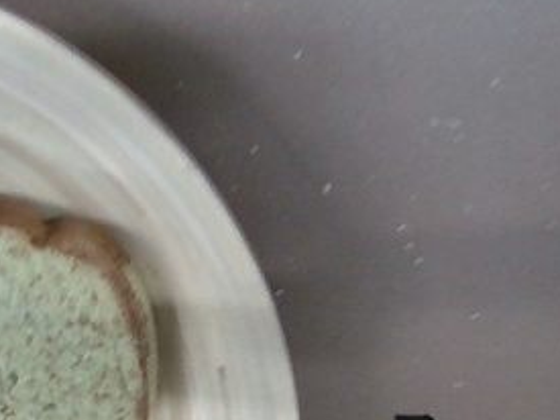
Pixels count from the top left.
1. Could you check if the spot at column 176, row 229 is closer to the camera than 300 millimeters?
yep
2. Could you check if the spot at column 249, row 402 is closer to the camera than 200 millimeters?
nope
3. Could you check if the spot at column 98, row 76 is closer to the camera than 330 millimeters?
yep
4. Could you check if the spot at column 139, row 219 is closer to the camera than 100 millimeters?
nope
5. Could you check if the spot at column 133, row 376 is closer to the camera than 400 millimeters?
yep
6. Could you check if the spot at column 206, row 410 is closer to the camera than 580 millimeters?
yep
